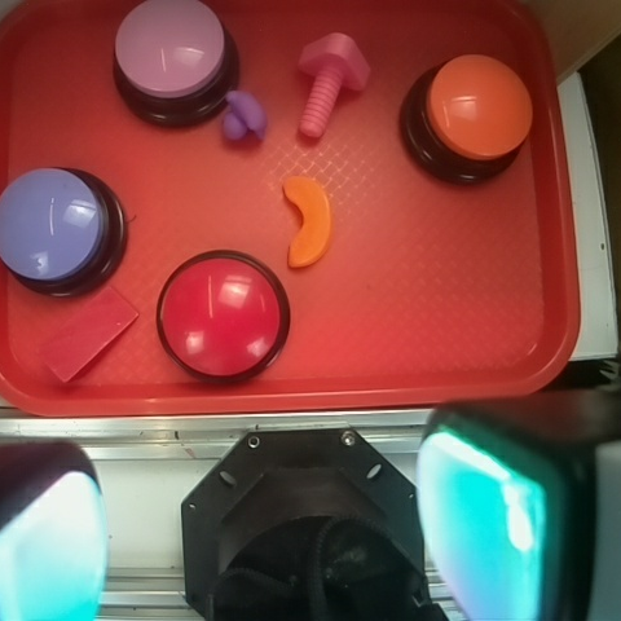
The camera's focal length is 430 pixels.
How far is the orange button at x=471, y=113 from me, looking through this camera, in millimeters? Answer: ~264 millimeters
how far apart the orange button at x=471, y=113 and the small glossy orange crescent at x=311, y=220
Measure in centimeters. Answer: ~12.3 centimeters
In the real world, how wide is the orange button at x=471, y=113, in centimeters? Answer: ~7.1 centimeters
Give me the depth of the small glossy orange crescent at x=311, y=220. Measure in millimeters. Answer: ~280 millimeters
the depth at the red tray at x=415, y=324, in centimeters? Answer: ~29.2 centimeters
